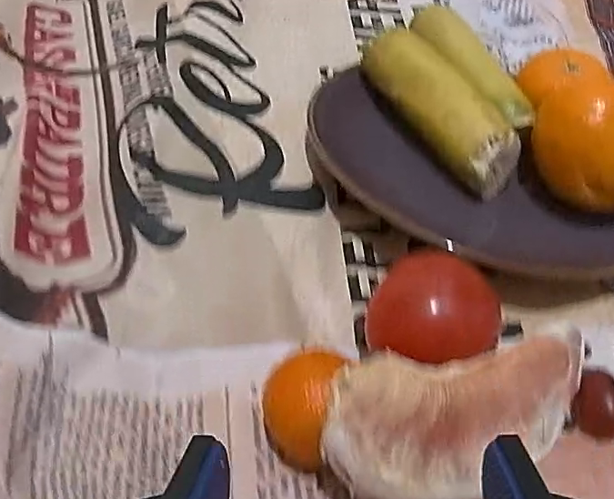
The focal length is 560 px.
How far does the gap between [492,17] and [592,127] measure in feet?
0.746

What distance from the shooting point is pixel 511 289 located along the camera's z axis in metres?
0.229

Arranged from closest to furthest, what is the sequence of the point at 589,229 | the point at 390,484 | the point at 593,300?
the point at 390,484 < the point at 593,300 < the point at 589,229

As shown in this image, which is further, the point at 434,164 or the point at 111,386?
the point at 434,164

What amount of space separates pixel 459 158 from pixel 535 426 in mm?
133

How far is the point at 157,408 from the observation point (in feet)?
0.602

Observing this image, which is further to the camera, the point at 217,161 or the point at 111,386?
the point at 217,161

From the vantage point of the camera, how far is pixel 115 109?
305 mm

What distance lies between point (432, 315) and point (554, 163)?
0.118m

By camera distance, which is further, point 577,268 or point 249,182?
point 249,182

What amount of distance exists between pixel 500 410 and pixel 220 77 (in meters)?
0.253

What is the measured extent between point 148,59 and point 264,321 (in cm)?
21.0

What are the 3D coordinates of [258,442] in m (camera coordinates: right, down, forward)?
(-0.017, 0.063, 0.177)

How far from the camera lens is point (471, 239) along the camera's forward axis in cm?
23.5

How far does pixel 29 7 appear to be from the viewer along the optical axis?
34.7 cm

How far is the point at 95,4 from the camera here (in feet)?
1.248

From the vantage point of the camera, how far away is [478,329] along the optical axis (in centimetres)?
17.3

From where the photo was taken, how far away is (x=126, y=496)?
0.512 feet

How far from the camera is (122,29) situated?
0.363 metres

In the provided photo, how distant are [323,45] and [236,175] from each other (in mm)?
160

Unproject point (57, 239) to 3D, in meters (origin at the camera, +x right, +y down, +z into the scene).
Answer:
(-0.112, -0.006, 0.234)

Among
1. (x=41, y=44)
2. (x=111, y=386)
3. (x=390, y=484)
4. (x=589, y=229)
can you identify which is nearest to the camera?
(x=390, y=484)

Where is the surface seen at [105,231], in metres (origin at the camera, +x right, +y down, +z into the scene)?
(-0.090, -0.009, 0.238)
